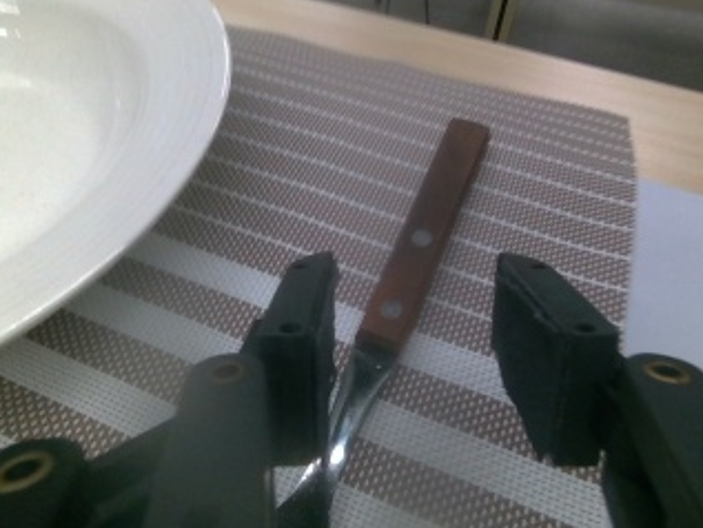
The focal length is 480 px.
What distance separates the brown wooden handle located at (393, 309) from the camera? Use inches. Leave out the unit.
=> 5.3
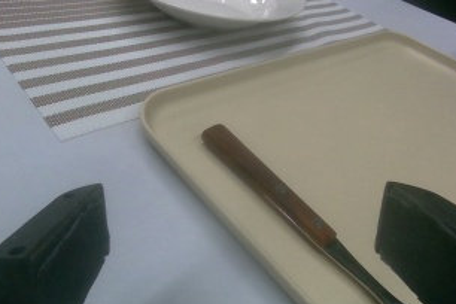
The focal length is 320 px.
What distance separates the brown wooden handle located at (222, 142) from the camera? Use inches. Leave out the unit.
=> 7.9
